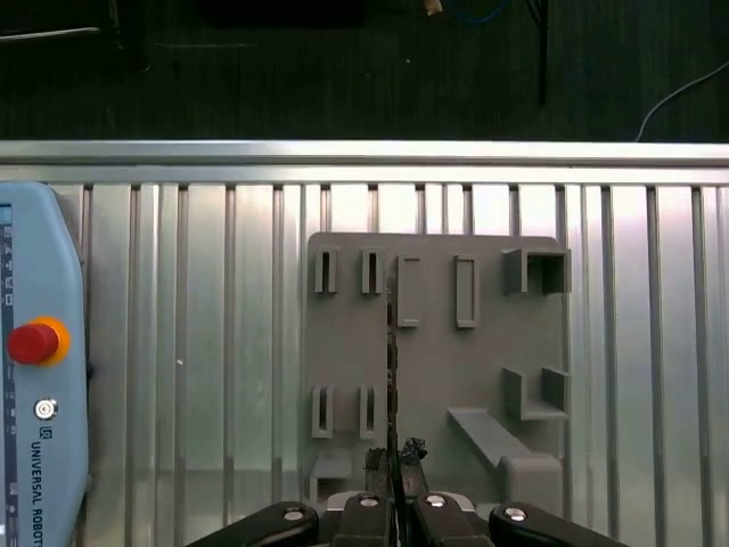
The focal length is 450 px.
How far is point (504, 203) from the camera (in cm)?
37.8
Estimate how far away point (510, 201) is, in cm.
38.1
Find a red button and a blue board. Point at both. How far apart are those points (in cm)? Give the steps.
Red button: at (31, 342), depth ≈ 31.4 cm
Blue board: at (43, 467), depth ≈ 32.9 cm
Offset across the image ≈ 9.5 cm
Depth offset = 32.9 − 31.4 = 1.5 cm
Total distance = √(offset across the image² + depth offset²) = √(9.5² + 1.5²) = 9.6 cm
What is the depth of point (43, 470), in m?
0.329
